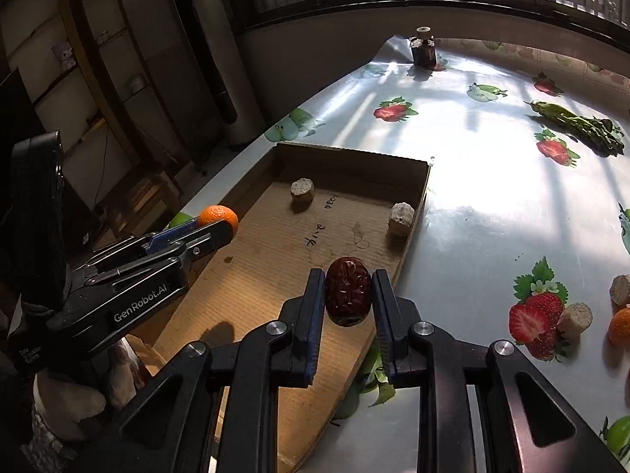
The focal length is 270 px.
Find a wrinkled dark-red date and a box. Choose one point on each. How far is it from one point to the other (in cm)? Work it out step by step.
Wrinkled dark-red date: pixel (348, 292), depth: about 11.1 cm
Box: pixel (271, 255), depth: about 25.9 cm
Difference across the image: about 7.7 cm
Depth difference = 25.9 - 11.1 = 14.8 cm
Straight-line distance = sqrt(difference across the image^2 + depth difference^2) = sqrt(7.7^2 + 14.8^2) = 16.7 cm
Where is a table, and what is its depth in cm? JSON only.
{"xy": [480, 176], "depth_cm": 28.3}
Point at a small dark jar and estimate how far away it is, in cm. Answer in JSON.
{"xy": [424, 51], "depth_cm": 52.3}
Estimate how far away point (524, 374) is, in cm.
5.2
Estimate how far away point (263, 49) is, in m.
1.59
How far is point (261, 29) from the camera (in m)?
1.48
